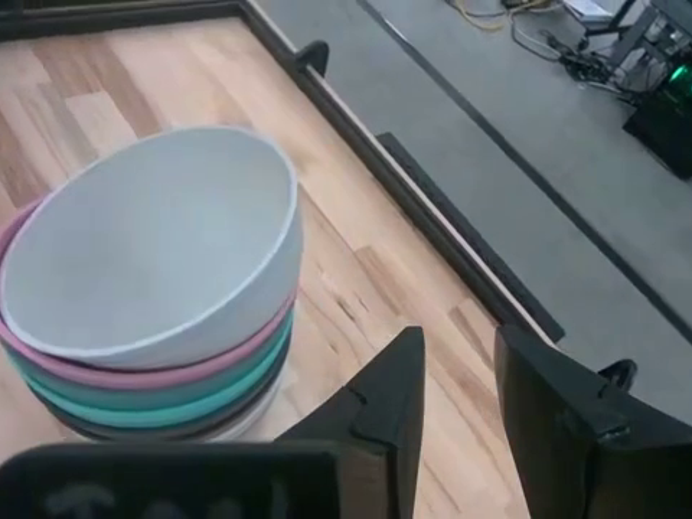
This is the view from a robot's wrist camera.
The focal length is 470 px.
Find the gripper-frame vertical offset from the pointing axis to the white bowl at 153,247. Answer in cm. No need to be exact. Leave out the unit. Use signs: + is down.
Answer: 4
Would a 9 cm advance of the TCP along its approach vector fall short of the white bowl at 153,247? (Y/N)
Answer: Y
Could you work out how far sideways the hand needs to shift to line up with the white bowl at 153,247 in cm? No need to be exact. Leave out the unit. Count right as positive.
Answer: -17
